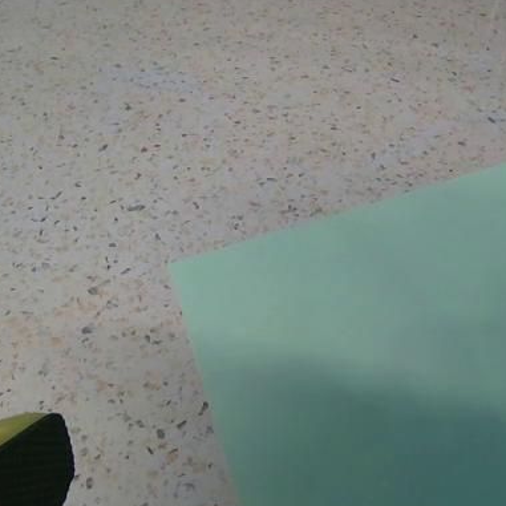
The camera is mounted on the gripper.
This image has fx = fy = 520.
1. Is the mint-green paper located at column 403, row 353 located on the left relative to the gripper in this image?
No.
2. What forward distance along the gripper's pointing direction separates the fingertips from the mint-green paper? Roughly is fine.
The mint-green paper: 0.08 m.
